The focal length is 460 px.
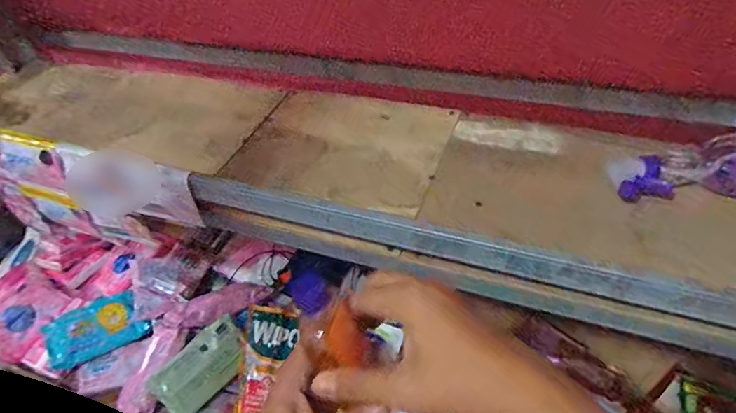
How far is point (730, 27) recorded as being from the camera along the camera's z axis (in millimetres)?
558

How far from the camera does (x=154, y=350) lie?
834 mm

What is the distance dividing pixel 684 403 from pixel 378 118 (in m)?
0.67

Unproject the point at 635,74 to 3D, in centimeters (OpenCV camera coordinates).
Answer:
(36.2, -17.9, 62.4)

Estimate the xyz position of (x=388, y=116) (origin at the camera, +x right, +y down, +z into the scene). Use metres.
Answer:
(0.033, -0.143, 0.732)

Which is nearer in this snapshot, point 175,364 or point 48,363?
point 175,364

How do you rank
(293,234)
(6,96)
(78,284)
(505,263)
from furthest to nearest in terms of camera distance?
(78,284) > (6,96) > (293,234) > (505,263)

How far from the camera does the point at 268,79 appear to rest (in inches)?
33.39

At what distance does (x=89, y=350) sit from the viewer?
911mm

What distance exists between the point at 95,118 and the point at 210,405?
1.870 feet

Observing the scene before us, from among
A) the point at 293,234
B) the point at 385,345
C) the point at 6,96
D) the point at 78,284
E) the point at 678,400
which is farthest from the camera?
the point at 78,284

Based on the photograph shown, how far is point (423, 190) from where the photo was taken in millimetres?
608

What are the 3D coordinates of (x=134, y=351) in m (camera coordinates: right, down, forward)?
(-0.468, 0.291, 0.922)

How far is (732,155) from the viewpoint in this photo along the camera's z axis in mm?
555

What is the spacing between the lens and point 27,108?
34.62 inches

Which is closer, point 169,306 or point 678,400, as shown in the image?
point 678,400

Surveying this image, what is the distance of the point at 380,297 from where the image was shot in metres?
0.56

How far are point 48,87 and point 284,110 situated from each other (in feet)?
1.64

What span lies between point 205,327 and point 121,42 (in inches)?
23.62

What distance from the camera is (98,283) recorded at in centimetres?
103.5

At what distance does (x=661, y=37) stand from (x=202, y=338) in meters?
0.85

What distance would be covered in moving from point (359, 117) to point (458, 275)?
0.34 metres
